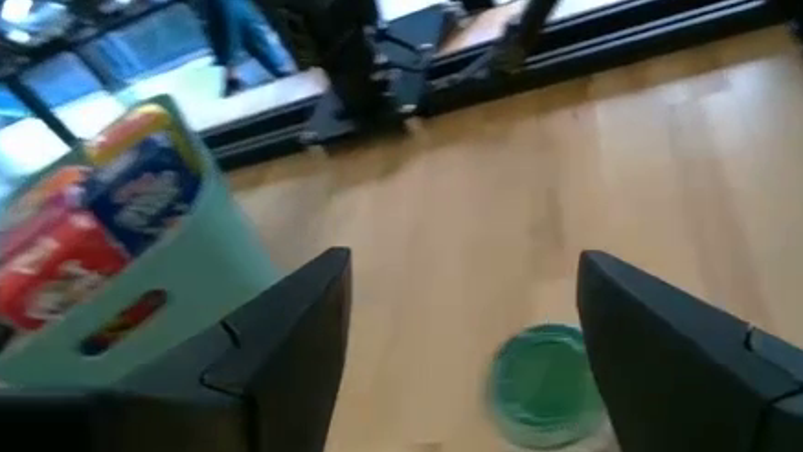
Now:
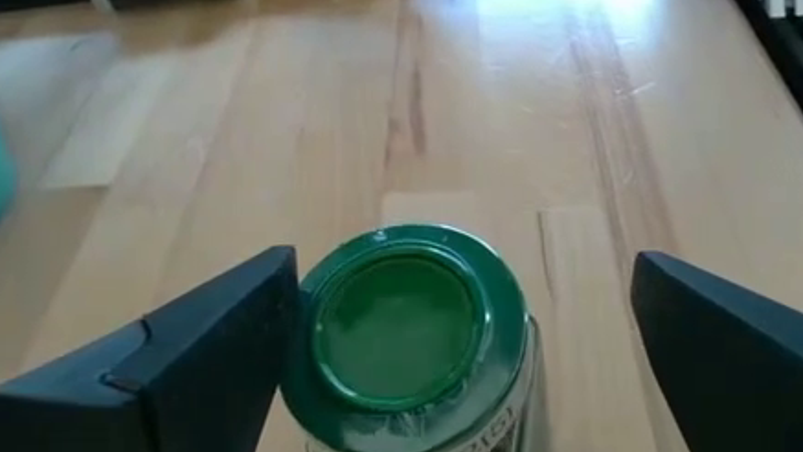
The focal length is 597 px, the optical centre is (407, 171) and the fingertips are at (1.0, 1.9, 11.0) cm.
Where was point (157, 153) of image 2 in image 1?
[368, 264]
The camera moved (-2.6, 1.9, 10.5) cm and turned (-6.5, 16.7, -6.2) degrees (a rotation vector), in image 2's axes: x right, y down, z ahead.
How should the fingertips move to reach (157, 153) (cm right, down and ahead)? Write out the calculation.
In image 1: (368, 264)
Lens distortion: small
Corrected for the turn = (368, 264) rotated by (6.5, -16.7, 6.2) degrees = (179, 184)
Disparity in y = 184 - 153 = 31 px
Pixels from centre = 184 - 171 = 13 px
Depth = (focal length * move down - pixels from centre * move ahead) / disparity = (597 * 1.9 - 13 * 10.5) / 31 = (1134.3 - 136.5) / 31 = 997.8 / 31 = 32.2 cm
Right of the camera ≈ -13.6 cm
Down from the camera ≈ -1.0 cm
Offset = (right, down, depth) - fingertips = (-13.6, -1.0, 32.2) - (1.0, 1.9, 11.0) = (-14.6, -2.9, 21.2) cm
Between the fingers? no
